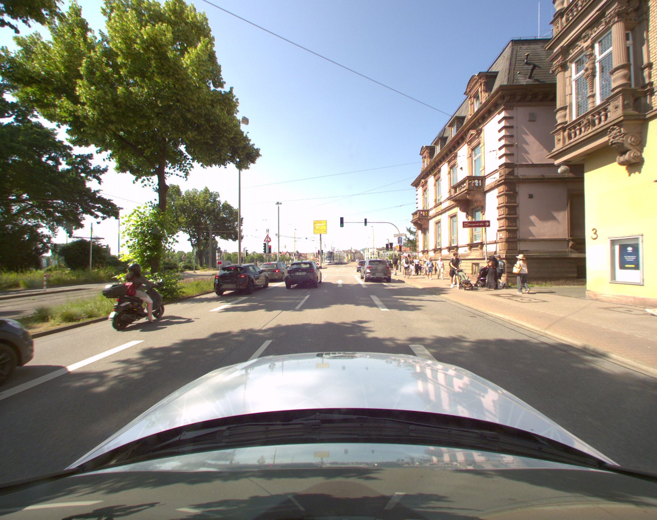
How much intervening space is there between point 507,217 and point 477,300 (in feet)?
22.2

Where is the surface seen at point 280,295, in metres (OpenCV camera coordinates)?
(-2.30, 1.61, 10.75)

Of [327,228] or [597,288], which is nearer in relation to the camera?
[597,288]

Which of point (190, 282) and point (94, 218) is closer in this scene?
point (190, 282)

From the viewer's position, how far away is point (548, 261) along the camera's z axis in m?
12.9

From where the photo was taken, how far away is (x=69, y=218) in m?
30.7

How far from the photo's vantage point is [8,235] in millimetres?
20404

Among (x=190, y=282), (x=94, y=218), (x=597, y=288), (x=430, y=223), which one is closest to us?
(x=597, y=288)

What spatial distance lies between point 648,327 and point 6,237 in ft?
116

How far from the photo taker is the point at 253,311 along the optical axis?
296 inches

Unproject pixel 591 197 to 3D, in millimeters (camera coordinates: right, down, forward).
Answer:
(8973, -2077, 8525)

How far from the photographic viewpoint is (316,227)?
41.9m

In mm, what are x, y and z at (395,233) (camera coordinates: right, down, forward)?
(7132, -2874, 28368)

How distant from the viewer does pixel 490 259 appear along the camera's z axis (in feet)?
38.7

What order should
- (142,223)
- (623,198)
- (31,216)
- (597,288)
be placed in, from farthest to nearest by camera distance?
(31,216)
(142,223)
(597,288)
(623,198)

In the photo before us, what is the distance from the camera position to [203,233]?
44378mm

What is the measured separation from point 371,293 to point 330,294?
1.84 meters

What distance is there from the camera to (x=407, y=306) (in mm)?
7956

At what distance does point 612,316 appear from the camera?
5987 millimetres

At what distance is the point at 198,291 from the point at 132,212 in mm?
4376

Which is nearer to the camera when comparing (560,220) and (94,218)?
(560,220)

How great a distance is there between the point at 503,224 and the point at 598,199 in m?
4.95

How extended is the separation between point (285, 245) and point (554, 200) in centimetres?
5735
